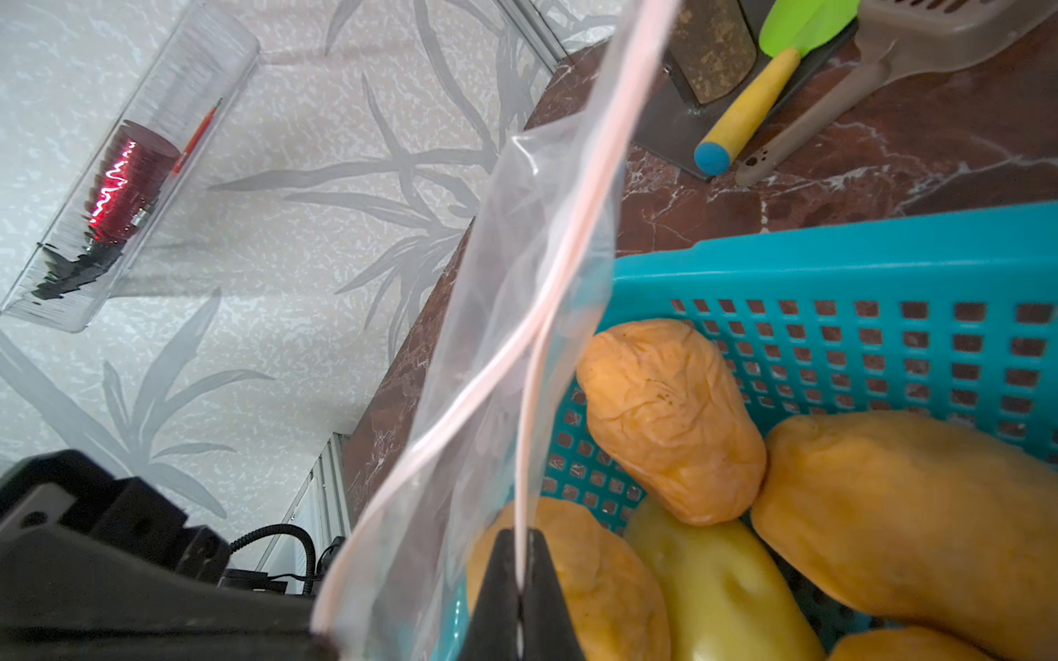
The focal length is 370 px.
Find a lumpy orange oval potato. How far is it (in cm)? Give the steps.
Position in the image: (670, 423)
Opposite edges: (609, 453), (739, 392)
Size in the image = √((739 - 609)² + (453 - 392)²) = 144 px
Physical size ≈ 5.8 cm
Depth = focal length · physical size / size in the image = 370 · 5.8 / 144 = 14.9 cm
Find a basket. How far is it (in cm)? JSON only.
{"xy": [883, 315], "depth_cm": 11.7}
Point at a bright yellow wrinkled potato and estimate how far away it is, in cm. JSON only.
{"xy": [611, 590], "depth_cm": 12.4}
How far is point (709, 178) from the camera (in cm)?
29.1
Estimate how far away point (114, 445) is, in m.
0.52
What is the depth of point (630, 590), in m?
0.13
